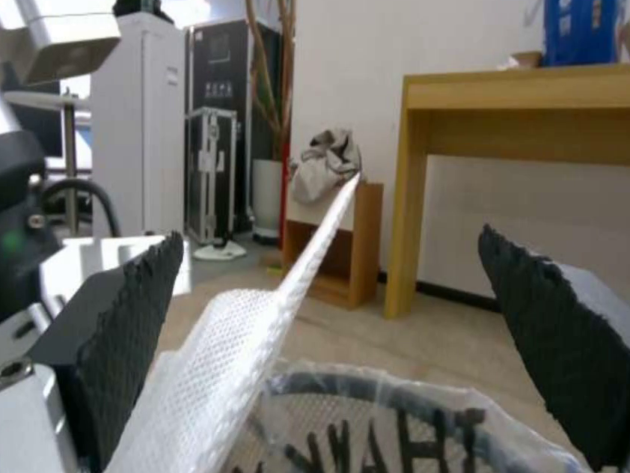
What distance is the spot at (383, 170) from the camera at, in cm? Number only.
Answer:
204.4
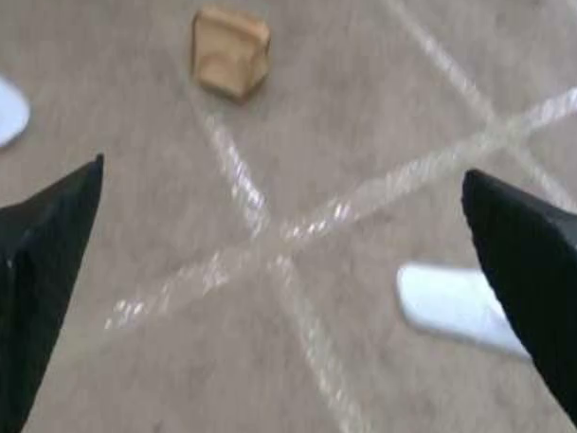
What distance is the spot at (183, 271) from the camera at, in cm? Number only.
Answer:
67.2
